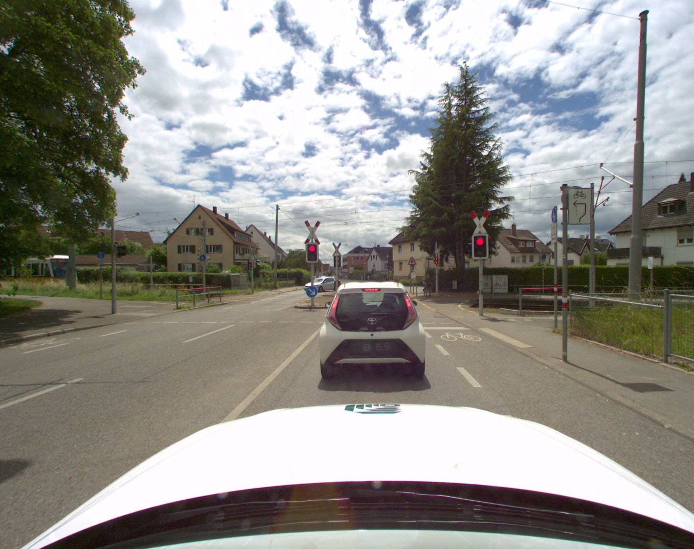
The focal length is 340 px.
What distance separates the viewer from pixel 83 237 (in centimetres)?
1703

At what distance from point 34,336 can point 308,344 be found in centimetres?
788

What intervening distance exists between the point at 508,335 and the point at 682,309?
3.87m

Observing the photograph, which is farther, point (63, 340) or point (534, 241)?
point (534, 241)

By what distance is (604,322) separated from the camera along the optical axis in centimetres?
696

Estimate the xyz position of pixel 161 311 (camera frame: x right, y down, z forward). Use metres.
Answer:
(-8.46, 1.69, 16.23)

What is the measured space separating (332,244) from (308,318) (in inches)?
696

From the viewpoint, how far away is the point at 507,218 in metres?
25.5

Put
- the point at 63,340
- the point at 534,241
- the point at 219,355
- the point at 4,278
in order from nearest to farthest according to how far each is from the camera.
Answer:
the point at 219,355 → the point at 63,340 → the point at 4,278 → the point at 534,241

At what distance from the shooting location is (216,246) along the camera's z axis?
56.0 metres

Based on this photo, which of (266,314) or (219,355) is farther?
(266,314)

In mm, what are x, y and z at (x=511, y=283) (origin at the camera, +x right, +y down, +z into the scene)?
(12691, 641, 25322)

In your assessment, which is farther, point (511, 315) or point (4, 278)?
point (4, 278)

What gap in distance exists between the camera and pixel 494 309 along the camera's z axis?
57.0ft

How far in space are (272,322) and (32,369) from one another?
6278mm

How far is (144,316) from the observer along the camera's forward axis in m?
14.5

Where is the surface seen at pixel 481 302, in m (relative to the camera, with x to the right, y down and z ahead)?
(9.05, 1.84, 22.08)

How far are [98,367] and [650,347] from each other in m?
9.81

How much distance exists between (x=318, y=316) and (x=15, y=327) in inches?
370

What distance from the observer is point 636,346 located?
6106mm

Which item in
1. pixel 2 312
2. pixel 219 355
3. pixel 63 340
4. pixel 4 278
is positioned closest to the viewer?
pixel 219 355

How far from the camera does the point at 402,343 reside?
4918 mm

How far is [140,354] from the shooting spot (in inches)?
286
